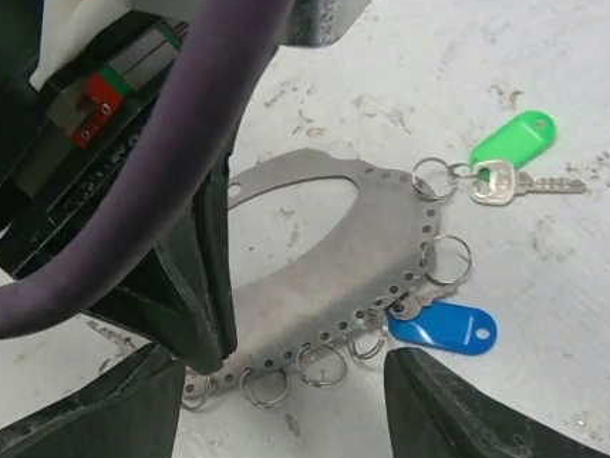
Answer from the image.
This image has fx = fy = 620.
Q1. If the photo is revealed on screen with a downward wipe, which of the green-tagged key near column 525, row 137 or the blue-tagged key near column 450, row 327 shows up first?
A1. The green-tagged key

Q2. Pushing it toward the image centre, which direction does the green-tagged key near column 525, row 137 go: left or right?
A2. Left

Q3. If this photo were mirrored horizontally, on which side of the gripper would the blue-tagged key near column 450, row 327 appear, right or left?
A3. Left

Q4. Sliding the blue-tagged key near column 450, row 327 straight sideways out of the frame, which way is the shorter trip, right or left?
A4. Right

Q5. Once the picture is rotated 180 degrees, which would have the larger top-origin y pixel value, the blue-tagged key near column 450, row 327 or the green-tagged key near column 525, row 137?
A5. The green-tagged key

